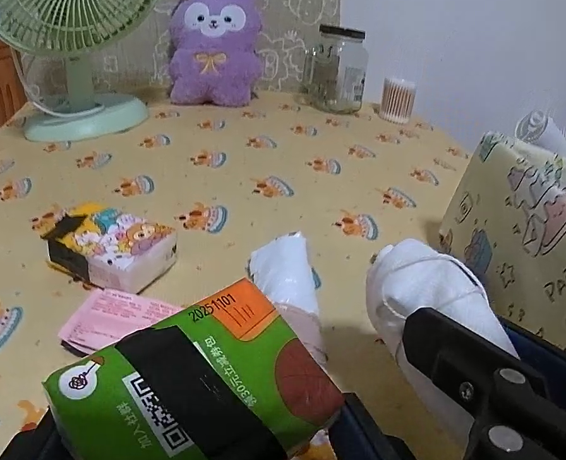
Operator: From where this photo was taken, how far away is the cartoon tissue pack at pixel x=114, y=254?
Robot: That's 7.8 in.
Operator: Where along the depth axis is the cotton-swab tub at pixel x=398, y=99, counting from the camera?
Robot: Close to 23.9 in.
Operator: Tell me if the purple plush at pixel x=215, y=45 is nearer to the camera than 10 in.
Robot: No
